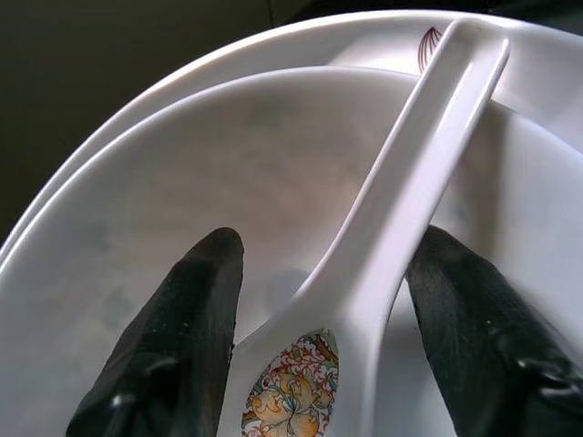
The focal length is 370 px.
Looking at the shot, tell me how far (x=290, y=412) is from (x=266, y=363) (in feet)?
0.046

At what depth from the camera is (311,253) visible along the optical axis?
133 mm

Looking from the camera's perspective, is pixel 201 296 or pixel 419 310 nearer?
pixel 201 296

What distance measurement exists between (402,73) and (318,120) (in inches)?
1.04

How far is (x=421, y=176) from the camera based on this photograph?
0.306ft

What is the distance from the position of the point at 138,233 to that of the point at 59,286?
2.7cm

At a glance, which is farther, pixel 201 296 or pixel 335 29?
pixel 335 29

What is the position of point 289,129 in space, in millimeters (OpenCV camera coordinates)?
(-1, -26, 113)

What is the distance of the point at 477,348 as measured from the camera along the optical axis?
6.3 cm

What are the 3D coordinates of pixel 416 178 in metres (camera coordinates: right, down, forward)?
(0.032, -0.009, 0.094)

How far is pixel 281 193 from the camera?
126 millimetres

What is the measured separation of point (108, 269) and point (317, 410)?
0.075m

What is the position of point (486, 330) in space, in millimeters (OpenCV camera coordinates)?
(33, 19, 61)

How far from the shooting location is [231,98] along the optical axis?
10.8cm

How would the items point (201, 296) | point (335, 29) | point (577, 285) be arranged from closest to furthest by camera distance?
point (201, 296), point (577, 285), point (335, 29)

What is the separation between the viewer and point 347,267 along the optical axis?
9.4cm

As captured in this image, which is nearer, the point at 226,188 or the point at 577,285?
the point at 577,285

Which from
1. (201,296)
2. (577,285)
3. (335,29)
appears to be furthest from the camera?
(335,29)

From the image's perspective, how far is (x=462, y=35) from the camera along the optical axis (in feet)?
0.317

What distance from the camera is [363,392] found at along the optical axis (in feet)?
0.290

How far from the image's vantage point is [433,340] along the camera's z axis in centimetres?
8.3

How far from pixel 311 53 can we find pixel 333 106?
22 millimetres

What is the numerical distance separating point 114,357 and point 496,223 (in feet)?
0.328
